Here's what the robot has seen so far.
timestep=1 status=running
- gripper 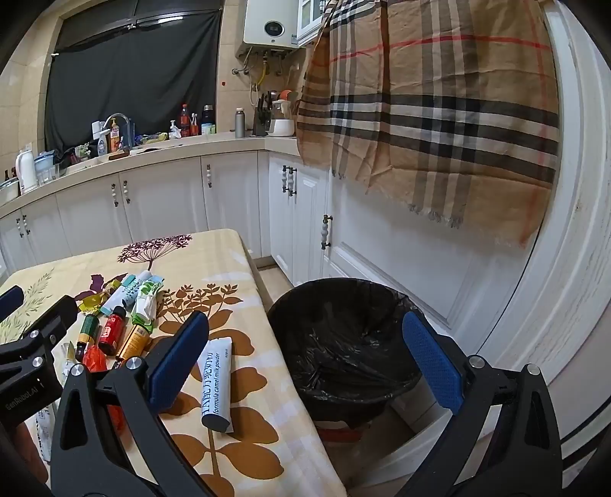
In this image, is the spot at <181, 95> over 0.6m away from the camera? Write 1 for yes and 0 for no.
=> 1
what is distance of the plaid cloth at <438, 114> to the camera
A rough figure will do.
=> Looks like 0.28m.
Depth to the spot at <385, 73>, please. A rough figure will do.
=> Roughly 0.33m from the viewpoint.
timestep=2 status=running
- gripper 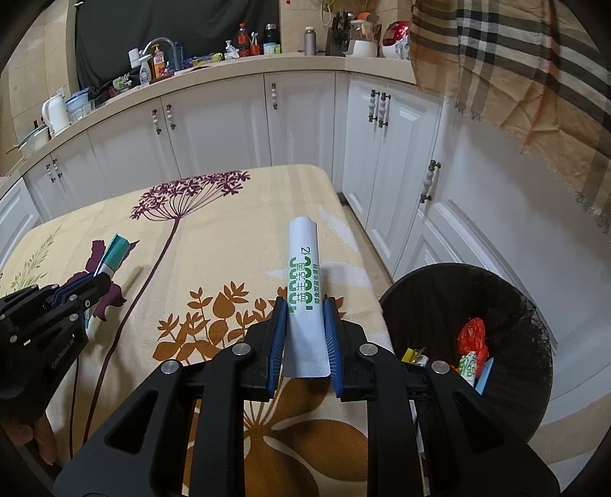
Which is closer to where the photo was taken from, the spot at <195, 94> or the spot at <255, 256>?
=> Closer: the spot at <255, 256>
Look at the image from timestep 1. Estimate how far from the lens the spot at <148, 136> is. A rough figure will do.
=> Somewhere near 1.22m.
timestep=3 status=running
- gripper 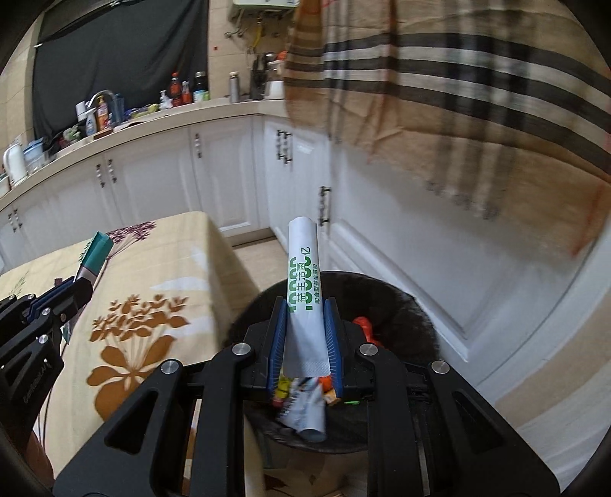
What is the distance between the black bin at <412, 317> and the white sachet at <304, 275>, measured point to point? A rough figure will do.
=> Straight line: 0.25m.
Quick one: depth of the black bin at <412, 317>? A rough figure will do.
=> Looks like 0.31m.
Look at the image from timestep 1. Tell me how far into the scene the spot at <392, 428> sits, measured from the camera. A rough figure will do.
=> 0.55m.
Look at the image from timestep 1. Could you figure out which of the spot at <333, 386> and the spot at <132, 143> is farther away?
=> The spot at <132, 143>.
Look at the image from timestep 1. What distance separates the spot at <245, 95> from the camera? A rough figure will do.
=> 1.39m.
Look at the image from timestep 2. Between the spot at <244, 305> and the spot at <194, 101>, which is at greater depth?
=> The spot at <194, 101>.
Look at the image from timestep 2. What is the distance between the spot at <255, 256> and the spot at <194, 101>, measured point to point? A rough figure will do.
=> Best guess: 0.91m.
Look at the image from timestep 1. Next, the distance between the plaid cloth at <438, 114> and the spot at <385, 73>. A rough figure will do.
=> About 0.14m, straight-line.
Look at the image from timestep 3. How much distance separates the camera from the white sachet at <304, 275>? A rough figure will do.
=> That's 0.13m.
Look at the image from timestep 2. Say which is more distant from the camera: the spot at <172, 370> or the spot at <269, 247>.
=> Looks like the spot at <269, 247>.
